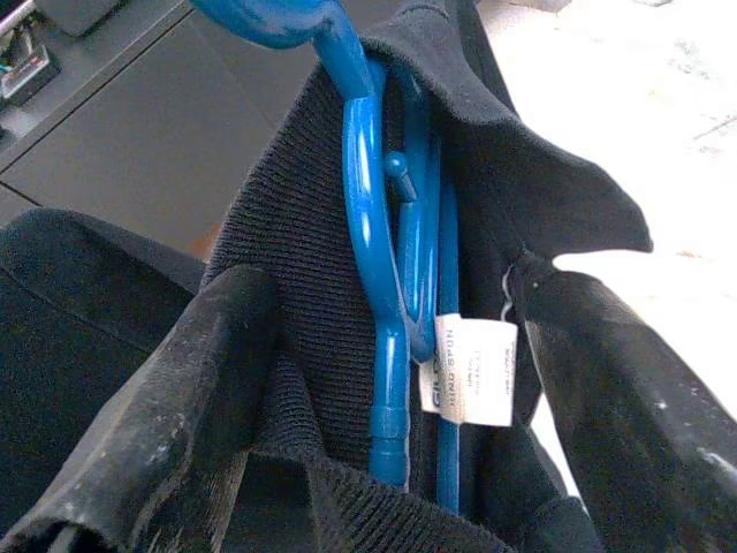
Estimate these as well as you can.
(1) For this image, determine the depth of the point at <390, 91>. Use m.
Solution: 0.099 m.
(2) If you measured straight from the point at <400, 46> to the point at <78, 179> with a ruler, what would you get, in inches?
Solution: 30.7 in.
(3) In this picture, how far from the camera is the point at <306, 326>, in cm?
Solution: 10.1 cm.
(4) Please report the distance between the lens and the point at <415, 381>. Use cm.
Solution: 11.7 cm.
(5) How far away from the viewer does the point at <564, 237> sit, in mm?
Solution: 135 mm.
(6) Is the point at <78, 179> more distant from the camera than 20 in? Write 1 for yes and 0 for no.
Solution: 1
